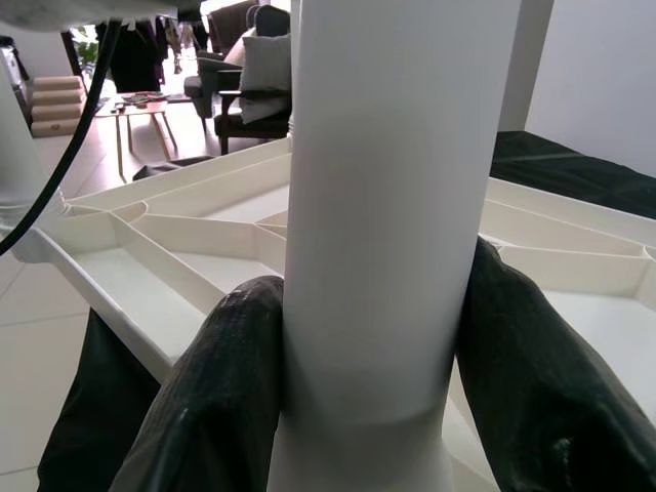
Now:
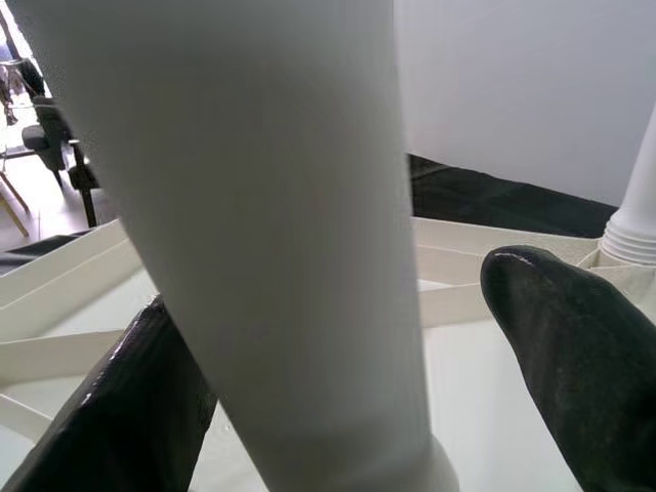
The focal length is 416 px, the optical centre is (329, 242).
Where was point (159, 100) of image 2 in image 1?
out of view
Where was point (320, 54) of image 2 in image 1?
out of view
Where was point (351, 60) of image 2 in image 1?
out of view
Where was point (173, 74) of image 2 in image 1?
out of view
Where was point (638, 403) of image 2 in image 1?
on the gripper
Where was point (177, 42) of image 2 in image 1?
out of view
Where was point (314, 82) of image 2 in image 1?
out of view
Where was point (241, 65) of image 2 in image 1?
out of view
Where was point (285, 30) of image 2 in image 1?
out of view
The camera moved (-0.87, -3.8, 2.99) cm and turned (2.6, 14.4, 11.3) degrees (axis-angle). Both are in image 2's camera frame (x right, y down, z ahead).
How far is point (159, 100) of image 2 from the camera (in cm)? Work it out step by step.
Match in image 1: out of view, so can't triangulate
Depth by eye ≈ 5.6 cm
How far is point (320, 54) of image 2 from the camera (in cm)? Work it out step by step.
Match in image 1: out of view, so can't triangulate
Depth by eye ≈ 6.0 cm
